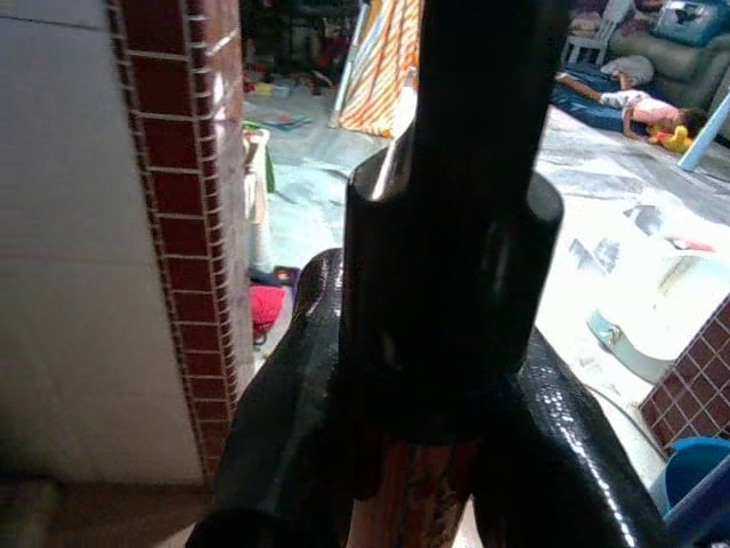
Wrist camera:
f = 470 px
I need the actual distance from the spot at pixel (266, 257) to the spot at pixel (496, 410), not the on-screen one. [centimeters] 121.2 cm.
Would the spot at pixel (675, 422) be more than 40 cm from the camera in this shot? Yep.
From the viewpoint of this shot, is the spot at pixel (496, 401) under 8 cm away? Yep.
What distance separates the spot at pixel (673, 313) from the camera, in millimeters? 1259 mm.
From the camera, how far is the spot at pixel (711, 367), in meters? 0.899 m.
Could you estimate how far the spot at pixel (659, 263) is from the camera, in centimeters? 126.5 cm.
